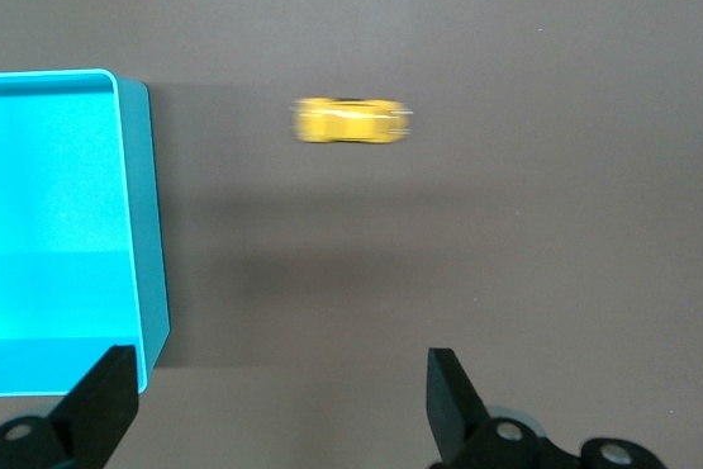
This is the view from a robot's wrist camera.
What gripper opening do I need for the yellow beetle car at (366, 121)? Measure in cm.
It's about 4.3 cm across.
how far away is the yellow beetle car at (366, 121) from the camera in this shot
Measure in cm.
52.0 cm, roughly.
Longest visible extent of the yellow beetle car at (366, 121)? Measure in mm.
122 mm, roughly.
